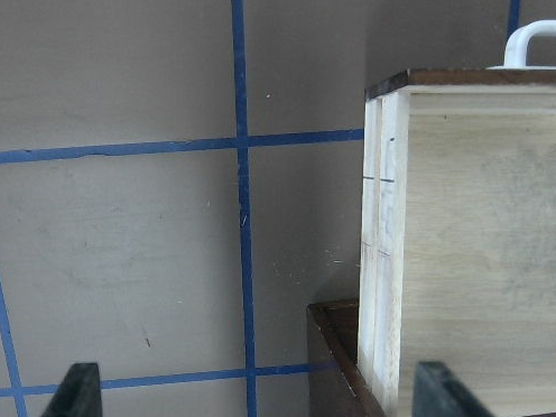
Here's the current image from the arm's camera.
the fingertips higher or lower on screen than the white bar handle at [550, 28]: Lower.
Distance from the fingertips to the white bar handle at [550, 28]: 30.8 cm.
